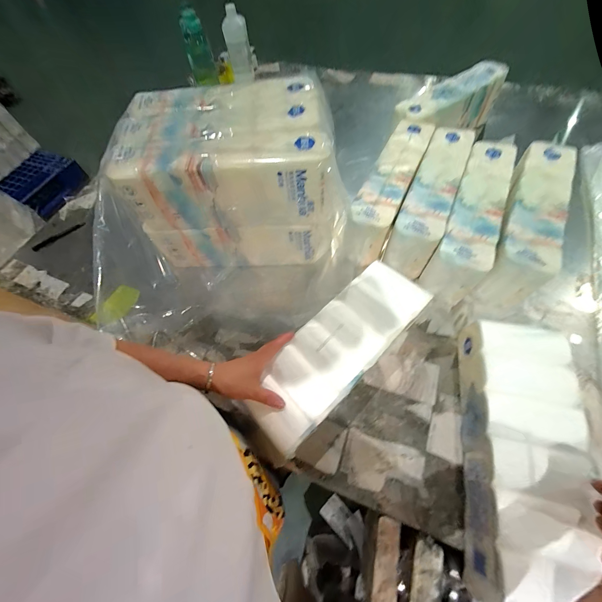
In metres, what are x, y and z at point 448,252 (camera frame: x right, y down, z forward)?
(0.269, -0.089, 0.488)

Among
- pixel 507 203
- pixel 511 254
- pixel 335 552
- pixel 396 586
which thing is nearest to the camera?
pixel 396 586

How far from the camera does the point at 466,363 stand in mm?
485

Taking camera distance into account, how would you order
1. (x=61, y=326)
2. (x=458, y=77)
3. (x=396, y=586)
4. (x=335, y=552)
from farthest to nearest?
(x=335, y=552) > (x=458, y=77) > (x=396, y=586) > (x=61, y=326)

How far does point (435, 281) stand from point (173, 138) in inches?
22.50

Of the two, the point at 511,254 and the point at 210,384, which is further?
the point at 511,254

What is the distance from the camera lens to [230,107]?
0.544 m

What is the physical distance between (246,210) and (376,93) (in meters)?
0.875

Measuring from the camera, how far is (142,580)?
0.145 metres

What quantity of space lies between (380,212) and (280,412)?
433 millimetres

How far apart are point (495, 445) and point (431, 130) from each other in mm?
702

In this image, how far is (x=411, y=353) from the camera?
537 mm

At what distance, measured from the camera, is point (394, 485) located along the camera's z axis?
1.427ft

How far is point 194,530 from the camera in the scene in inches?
7.17

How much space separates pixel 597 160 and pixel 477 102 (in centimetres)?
36.0

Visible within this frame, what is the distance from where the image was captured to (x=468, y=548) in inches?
14.99

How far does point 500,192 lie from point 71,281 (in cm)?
102.4

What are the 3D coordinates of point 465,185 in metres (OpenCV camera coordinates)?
(0.355, -0.248, 0.573)

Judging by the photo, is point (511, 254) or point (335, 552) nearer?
point (511, 254)

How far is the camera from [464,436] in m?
0.449

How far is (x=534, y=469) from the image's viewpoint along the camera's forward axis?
0.357m

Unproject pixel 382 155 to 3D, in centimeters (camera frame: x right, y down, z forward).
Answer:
(19.7, -35.2, 64.2)

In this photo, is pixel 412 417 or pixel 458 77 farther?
pixel 458 77
